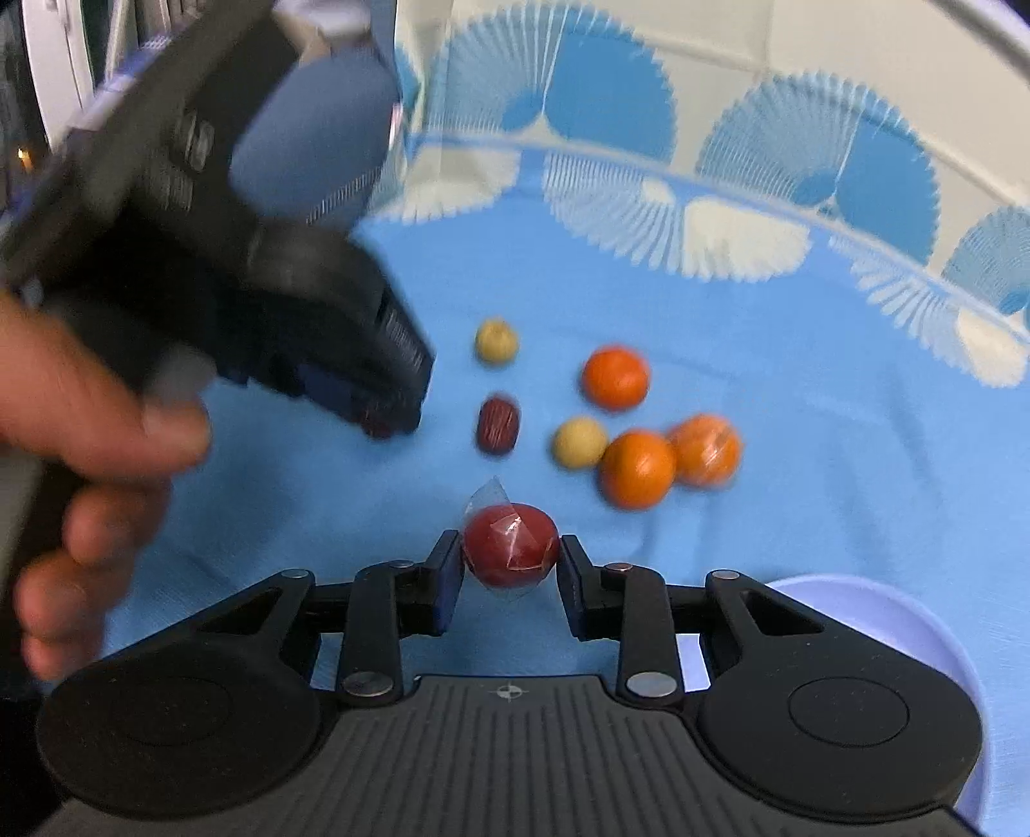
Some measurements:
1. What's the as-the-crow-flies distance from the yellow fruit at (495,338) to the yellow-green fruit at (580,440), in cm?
~8.6 centimeters
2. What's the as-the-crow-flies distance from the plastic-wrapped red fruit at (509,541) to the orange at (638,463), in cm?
~9.3 centimeters
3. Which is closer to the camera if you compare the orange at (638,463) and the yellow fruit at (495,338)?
the orange
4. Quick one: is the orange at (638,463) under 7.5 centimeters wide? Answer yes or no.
yes
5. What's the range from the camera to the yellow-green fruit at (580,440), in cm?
~23.2 centimeters
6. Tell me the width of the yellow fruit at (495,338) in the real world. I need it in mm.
~27 millimeters
